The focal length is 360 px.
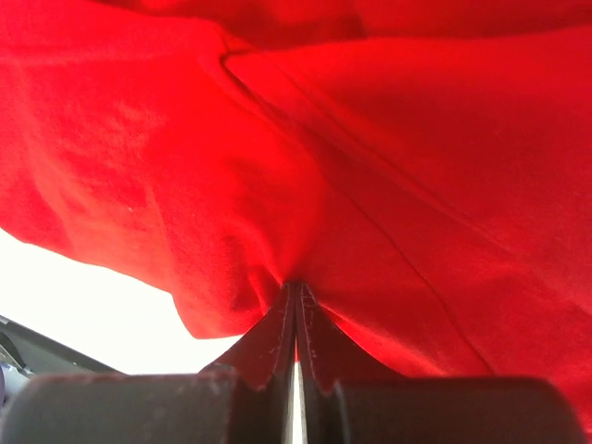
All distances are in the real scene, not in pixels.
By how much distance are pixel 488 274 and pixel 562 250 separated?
2.4 cm

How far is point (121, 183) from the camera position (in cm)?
16.0

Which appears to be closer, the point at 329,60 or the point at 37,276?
the point at 329,60

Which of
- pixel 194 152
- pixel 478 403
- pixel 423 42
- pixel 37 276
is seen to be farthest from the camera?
pixel 37 276

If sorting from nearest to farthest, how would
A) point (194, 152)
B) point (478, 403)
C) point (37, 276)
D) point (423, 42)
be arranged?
point (478, 403), point (423, 42), point (194, 152), point (37, 276)

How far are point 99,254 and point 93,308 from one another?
0.09m

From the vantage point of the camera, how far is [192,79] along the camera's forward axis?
129 mm

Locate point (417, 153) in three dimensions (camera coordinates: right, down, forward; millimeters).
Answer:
(40, -22, 118)

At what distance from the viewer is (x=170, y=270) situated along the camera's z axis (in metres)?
0.18

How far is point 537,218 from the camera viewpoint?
0.374ft

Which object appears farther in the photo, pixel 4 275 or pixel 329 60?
pixel 4 275

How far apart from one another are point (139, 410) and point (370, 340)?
0.13m

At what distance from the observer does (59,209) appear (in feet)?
0.60

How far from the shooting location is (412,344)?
149mm

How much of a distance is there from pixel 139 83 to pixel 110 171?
4.3 cm

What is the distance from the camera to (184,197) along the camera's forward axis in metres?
0.15

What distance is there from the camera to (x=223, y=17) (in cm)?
11.7

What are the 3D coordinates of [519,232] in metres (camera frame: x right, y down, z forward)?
(0.074, 0.003, 0.119)

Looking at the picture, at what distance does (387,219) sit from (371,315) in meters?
0.04

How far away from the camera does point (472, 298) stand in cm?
13.7

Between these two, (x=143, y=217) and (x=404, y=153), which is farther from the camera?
(x=143, y=217)

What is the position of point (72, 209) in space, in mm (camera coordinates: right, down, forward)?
(-110, -6, 177)

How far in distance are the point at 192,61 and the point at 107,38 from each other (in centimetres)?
3.4
